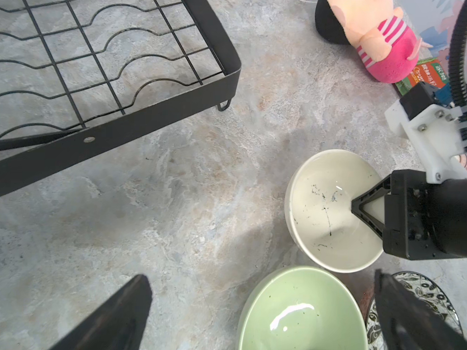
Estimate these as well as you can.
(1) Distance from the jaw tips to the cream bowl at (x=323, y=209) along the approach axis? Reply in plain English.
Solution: Around 6.5 inches to go.
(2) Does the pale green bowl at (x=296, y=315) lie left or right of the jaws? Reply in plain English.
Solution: Should be right.
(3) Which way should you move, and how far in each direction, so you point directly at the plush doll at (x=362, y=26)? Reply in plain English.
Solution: 5.5 inches to the right and 3.3 inches up should do it.
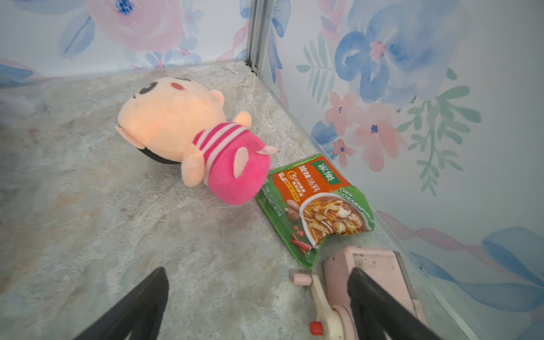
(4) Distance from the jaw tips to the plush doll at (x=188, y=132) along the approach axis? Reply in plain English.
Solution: Around 5.6 inches to go.
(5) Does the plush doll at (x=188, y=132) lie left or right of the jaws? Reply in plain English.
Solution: Should be left.
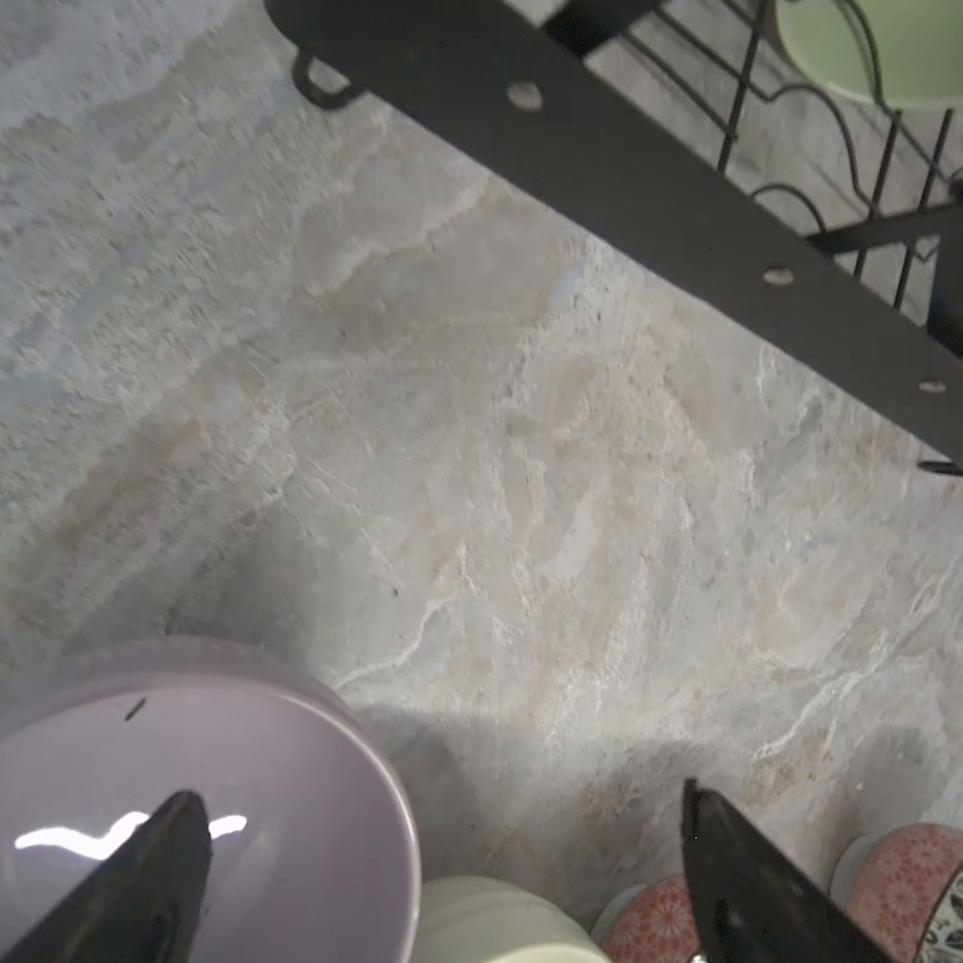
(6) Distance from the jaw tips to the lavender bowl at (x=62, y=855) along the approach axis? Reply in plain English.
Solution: Around 1.4 inches to go.
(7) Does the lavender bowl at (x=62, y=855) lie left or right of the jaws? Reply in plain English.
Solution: Should be left.
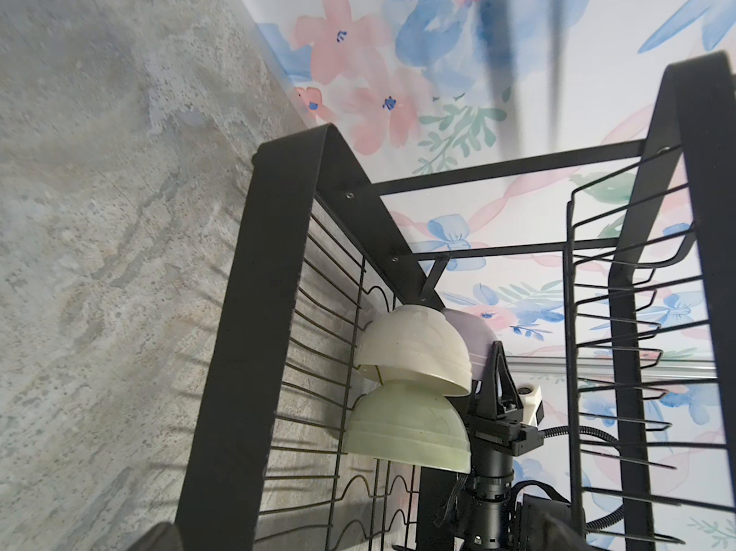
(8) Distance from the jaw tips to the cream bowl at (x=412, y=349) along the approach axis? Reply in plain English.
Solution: Around 7.8 inches to go.
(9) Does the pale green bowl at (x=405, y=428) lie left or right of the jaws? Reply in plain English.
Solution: Should be right.
